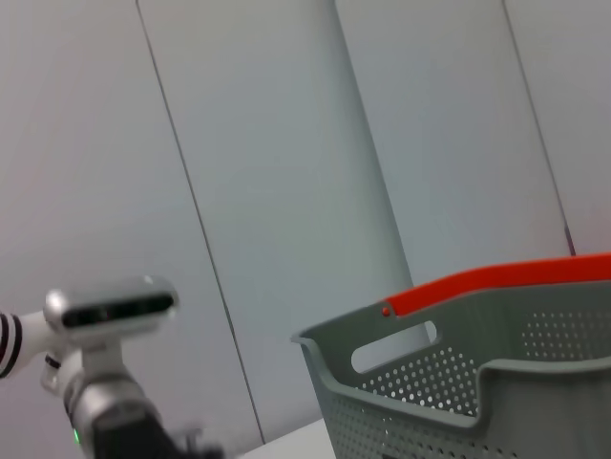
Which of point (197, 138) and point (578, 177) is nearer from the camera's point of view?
point (578, 177)

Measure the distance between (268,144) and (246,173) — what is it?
0.063m

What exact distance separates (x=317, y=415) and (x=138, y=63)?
61.1 cm

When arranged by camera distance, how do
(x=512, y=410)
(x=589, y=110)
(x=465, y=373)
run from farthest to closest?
(x=465, y=373)
(x=589, y=110)
(x=512, y=410)

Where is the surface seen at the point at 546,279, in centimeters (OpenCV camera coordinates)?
(24.2, 4.9, 60.1)

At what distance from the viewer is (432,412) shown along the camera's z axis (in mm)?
361

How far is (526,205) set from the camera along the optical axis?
66.9cm

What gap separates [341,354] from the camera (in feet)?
1.967

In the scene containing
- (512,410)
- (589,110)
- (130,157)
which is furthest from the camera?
(130,157)

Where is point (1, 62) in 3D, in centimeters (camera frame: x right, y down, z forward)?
(-42.7, -23.3, 80.4)

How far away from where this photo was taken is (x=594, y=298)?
0.553 m

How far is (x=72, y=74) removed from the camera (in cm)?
83.9

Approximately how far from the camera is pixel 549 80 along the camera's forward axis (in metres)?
0.593

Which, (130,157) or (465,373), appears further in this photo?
(130,157)

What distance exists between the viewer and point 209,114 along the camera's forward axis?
913 mm

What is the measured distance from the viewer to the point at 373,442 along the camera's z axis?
1.450 feet

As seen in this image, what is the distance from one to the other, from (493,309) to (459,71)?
297 millimetres

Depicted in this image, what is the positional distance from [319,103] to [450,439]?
28.54 inches

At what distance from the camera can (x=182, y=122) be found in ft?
2.934

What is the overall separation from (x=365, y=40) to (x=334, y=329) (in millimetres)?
525

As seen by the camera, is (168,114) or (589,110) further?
(168,114)

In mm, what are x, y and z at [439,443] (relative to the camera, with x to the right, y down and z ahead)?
(80, 132, 365)

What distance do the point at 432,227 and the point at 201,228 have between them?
1.156 ft
